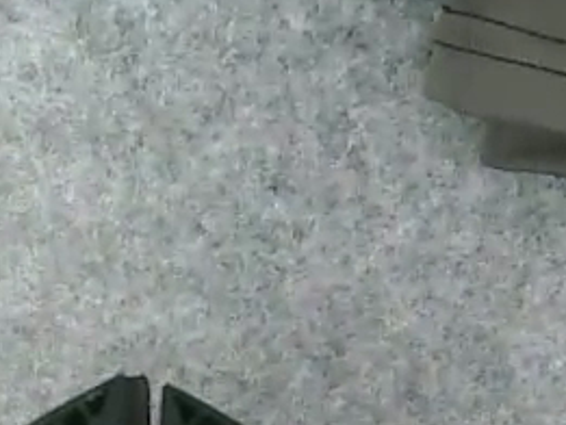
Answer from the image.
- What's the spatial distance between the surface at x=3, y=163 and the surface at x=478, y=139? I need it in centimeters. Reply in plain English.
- The segment joining the surface at x=3, y=163 and the surface at x=478, y=139 has a length of 11.0 centimeters.
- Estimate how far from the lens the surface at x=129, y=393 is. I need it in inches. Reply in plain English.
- The distance from the camera to the surface at x=129, y=393 is 5.2 inches.
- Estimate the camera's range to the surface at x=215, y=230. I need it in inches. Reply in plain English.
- The range from the camera to the surface at x=215, y=230 is 9.2 inches.
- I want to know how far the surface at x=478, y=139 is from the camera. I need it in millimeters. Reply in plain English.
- The distance between the lens and the surface at x=478, y=139 is 230 millimeters.
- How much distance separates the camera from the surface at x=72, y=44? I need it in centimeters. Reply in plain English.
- The surface at x=72, y=44 has a depth from the camera of 21.9 centimeters.
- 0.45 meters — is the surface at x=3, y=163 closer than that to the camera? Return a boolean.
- true
